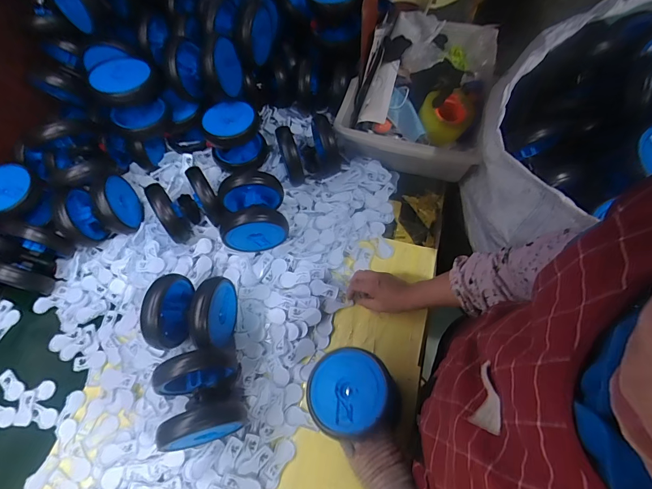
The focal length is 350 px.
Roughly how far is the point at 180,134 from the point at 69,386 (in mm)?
600

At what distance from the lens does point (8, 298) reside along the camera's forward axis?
758 millimetres

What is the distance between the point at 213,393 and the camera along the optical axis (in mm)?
581

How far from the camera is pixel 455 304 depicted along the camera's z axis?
58.8 cm

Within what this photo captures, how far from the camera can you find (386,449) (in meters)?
0.52

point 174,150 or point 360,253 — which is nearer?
point 360,253

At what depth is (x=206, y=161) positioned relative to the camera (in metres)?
0.89

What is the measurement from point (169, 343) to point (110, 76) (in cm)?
54.9

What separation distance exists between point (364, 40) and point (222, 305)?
2.969 ft

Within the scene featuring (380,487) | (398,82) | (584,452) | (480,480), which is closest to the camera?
(584,452)

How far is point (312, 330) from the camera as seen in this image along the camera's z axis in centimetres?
68.6

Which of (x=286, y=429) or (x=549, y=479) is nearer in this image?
(x=549, y=479)

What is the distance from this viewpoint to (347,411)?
0.51m

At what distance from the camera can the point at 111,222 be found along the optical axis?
0.73 meters

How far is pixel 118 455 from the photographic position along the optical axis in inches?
23.94

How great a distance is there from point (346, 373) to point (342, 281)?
0.790ft

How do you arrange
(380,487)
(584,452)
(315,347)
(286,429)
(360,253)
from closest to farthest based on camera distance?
(584,452) → (380,487) → (286,429) → (315,347) → (360,253)

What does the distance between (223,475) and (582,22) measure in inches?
41.11

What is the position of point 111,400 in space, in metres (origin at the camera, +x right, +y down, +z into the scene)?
(-0.404, 0.293, 0.653)

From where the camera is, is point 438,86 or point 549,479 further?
point 438,86

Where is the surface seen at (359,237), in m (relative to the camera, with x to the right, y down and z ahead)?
(0.074, -0.016, 0.779)

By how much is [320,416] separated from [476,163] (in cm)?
57.4

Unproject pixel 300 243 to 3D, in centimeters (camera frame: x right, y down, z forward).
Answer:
(-5.5, -0.2, 74.4)
